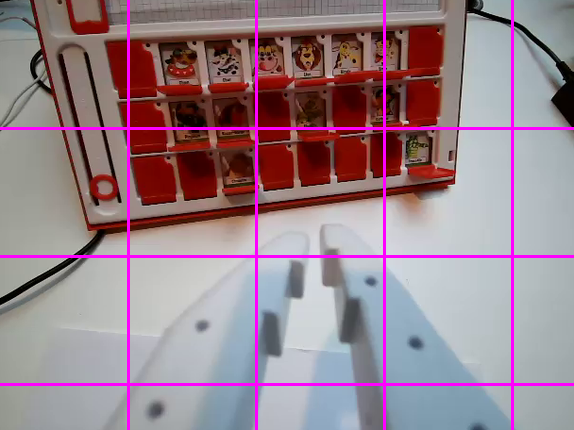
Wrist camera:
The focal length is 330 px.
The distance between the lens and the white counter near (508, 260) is 26.4 cm.
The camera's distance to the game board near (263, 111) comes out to 24.8 cm.
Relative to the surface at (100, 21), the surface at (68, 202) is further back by 6.2 cm.
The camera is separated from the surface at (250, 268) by 8.6 cm.
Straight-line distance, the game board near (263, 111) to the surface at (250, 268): 18.7 cm.
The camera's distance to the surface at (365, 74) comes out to 24.9 cm.
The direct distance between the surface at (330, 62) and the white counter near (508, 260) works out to 21.2 cm.
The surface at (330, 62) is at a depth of 24.7 cm.
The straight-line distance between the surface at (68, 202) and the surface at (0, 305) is 8.9 cm.
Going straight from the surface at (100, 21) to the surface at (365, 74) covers 18.8 cm.
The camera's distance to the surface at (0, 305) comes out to 22.5 cm.
